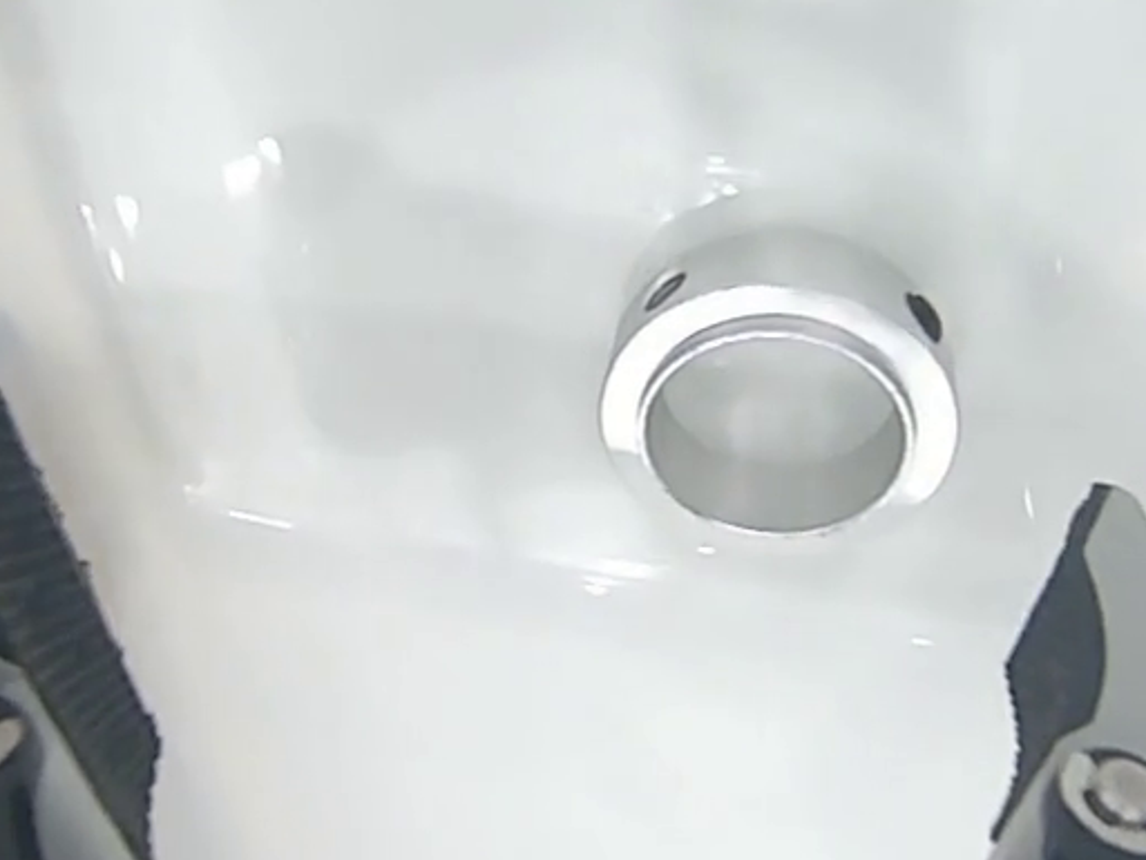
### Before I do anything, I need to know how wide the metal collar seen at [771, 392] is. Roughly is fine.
5 centimeters

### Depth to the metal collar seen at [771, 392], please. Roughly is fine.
16 centimeters

